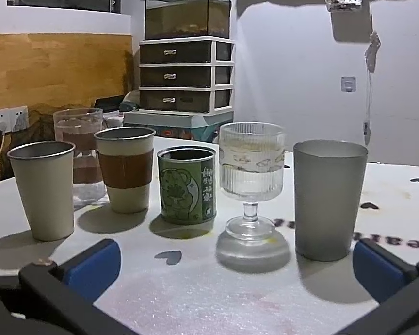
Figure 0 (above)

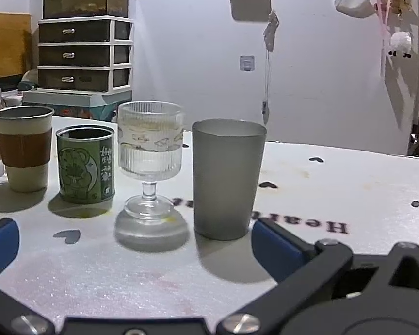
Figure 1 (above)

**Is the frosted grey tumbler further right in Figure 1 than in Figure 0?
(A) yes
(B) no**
B

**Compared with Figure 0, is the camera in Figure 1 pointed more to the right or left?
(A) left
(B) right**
B

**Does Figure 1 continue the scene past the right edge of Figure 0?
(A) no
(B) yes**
B

